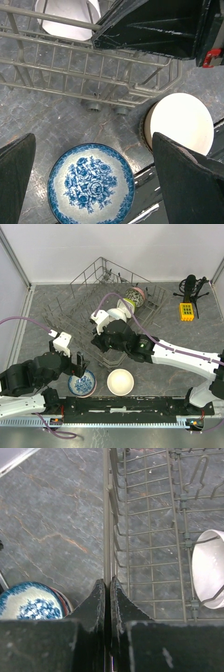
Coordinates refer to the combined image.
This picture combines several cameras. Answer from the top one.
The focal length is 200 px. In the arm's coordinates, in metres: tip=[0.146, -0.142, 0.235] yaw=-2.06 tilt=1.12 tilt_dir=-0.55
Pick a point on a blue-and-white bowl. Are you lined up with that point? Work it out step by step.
Blue-and-white bowl: pixel (91, 184)
Going straight down, the gripper lands at: (81, 148)
Gap right in the image ≈ 0.020 m
Gap up in the image ≈ -0.053 m
Image right, in the arm's axes = (cos(yaw), sin(yaw)) = (cos(-2.06), sin(-2.06)) = (-0.470, -0.883)
Image up, in the arm's axes = (-sin(yaw), cos(yaw)) = (0.883, -0.470)
Move = gap right · image right + gap up · image up = 0.020 · (-0.470, -0.883) + (-0.053) · (0.883, -0.470) = (-0.056, 0.007) m
New position = tip + move = (0.146, -0.142) + (-0.056, 0.007) = (0.090, -0.135) m
Length of the move = √((-0.056)² + 0.007²) = 0.056 m
Lined up (within 0.02 m)? 0.056 ≥ 0.02, so no
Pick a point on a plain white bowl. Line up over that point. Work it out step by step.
Plain white bowl: pixel (179, 122)
Going straight down, the gripper lands at: (81, 148)
Gap right in the image ≈ 0.171 m
Gap up in the image ≈ 0.047 m
Image right, in the arm's axes = (cos(yaw), sin(yaw)) = (cos(-2.06), sin(-2.06)) = (-0.470, -0.883)
Image up, in the arm's axes = (-sin(yaw), cos(yaw)) = (0.883, -0.470)
Move = gap right · image right + gap up · image up = 0.171 · (-0.470, -0.883) + 0.047 · (0.883, -0.470) = (-0.039, -0.173) m
New position = tip + move = (0.146, -0.142) + (-0.039, -0.173) = (0.107, -0.315) m
Length of the move = √((-0.039)² + (-0.173)²) = 0.177 m
Lined up before moving (within 0.02 m)? 0.177 ≥ 0.02, so no
